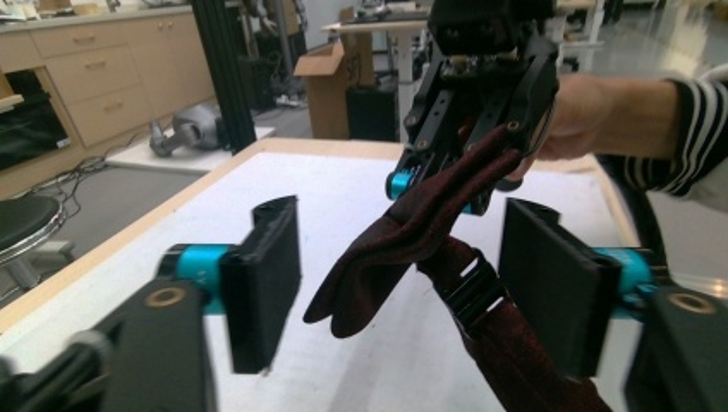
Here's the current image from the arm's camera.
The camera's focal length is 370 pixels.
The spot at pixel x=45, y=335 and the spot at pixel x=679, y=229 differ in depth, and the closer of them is the spot at pixel x=45, y=335.
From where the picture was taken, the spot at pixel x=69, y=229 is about 1.73m away.
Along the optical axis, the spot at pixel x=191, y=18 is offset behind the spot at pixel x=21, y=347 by 2.74m.
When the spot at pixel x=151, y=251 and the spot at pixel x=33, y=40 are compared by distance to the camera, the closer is the spot at pixel x=151, y=251.
